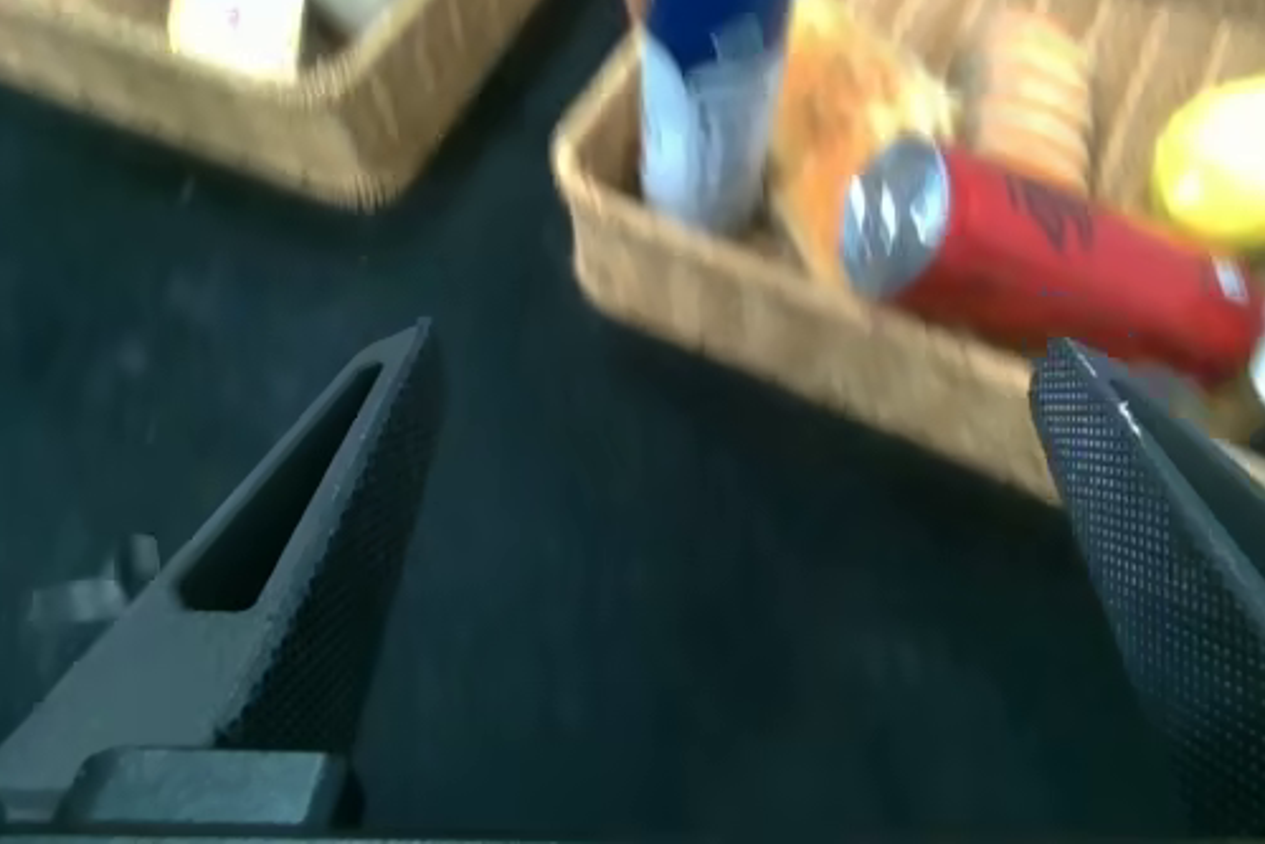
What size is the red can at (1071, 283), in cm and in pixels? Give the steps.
Physical size ≈ 15.2 cm
Edges: (848, 197), (1251, 352)
Apparent size = √((1251 − 848)² + (352 − 197)²) = 432 px
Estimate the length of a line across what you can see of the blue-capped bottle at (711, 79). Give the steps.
Physical size ≈ 4.8 cm
Edges: (642, 76), (779, 83)
Apparent size = √((779 − 642)² + (83 − 76)²) = 137 px
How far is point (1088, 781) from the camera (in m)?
0.268
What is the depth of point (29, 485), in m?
0.323
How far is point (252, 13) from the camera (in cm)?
38.6
